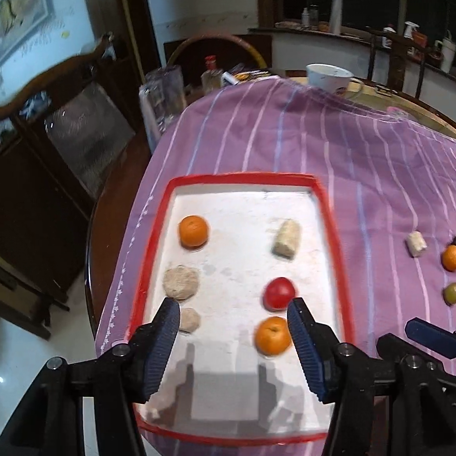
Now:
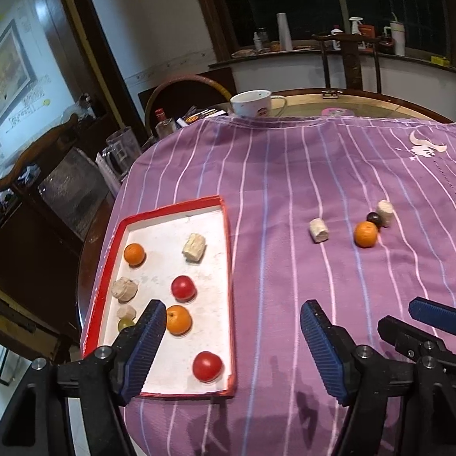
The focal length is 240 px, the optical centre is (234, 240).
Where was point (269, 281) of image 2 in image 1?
[375, 296]
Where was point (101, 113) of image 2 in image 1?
[123, 55]
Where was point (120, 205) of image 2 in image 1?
[164, 158]
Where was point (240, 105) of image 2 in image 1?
[320, 77]
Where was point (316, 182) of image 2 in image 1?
[404, 187]
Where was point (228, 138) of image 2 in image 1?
[300, 108]
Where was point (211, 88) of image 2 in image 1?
[246, 52]
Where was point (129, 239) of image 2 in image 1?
[176, 205]
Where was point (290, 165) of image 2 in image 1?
[372, 159]
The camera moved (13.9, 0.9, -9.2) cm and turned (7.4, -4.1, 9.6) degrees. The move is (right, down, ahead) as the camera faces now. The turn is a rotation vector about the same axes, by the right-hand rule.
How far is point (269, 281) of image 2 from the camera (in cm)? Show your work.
Same point in image 1: (375, 296)
Lens distortion: too large to triangulate
Depth ≈ 29.9 cm
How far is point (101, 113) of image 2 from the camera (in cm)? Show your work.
Same point in image 1: (123, 55)
Lens distortion: too large to triangulate
Depth ≈ 127.0 cm
